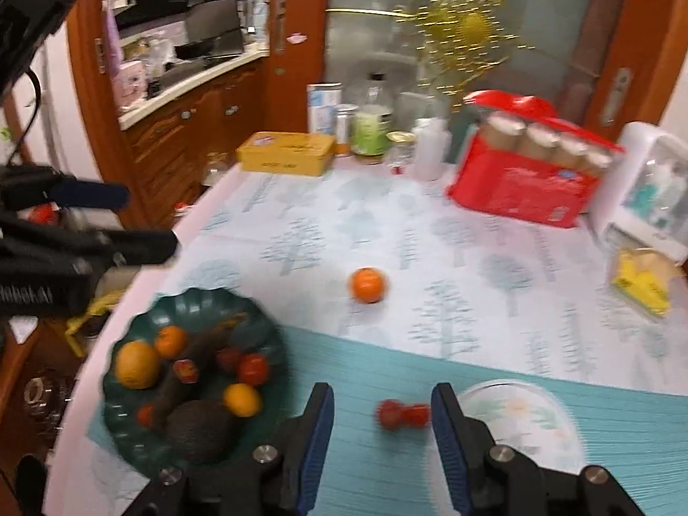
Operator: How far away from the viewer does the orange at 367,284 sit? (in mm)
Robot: 391 millimeters.
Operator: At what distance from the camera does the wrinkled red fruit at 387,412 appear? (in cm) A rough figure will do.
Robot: 31 centimeters.
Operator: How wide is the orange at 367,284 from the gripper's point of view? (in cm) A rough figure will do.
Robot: 4 centimeters.
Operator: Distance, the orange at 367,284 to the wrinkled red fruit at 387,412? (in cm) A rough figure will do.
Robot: 16 centimeters.
